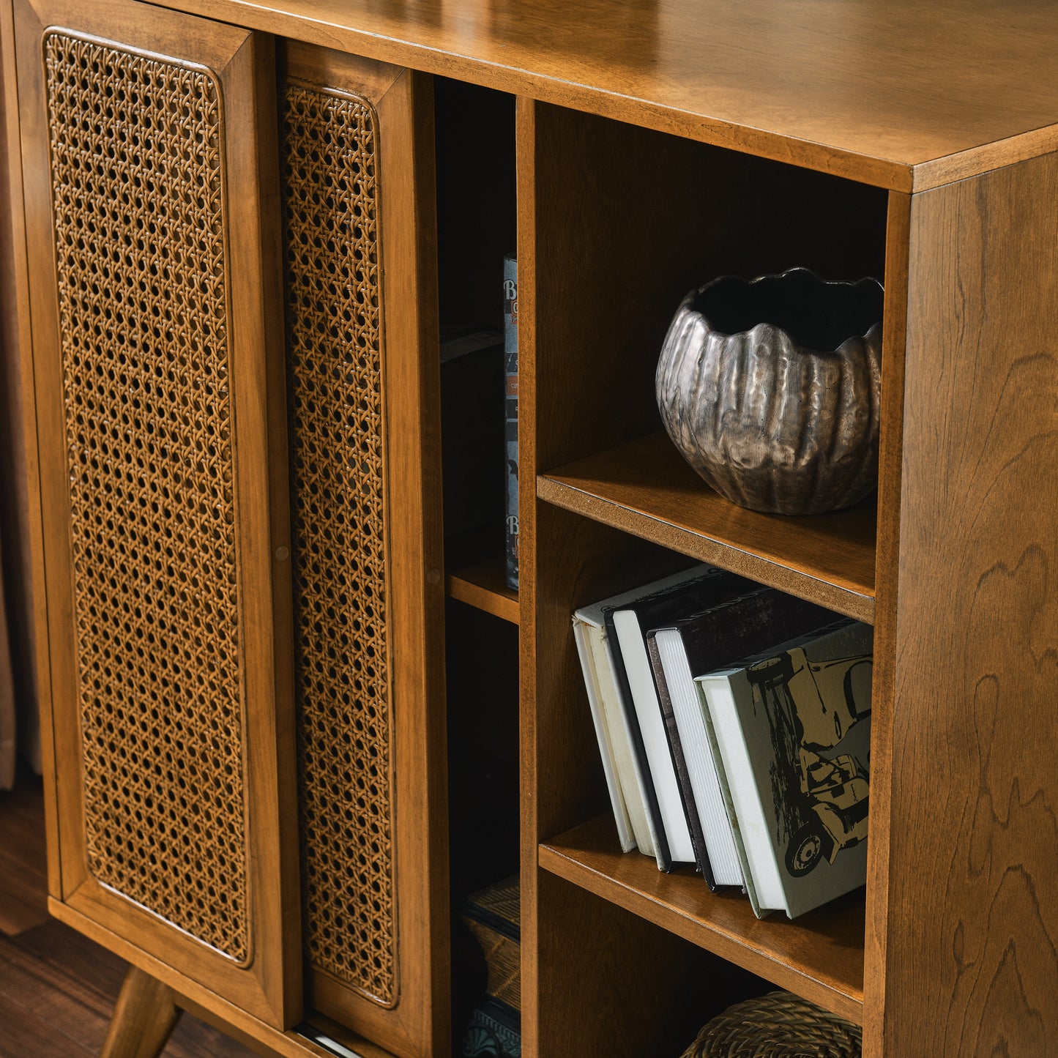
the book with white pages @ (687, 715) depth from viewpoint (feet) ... 5.8
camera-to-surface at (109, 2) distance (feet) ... 6.5
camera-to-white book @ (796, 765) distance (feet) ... 5.8
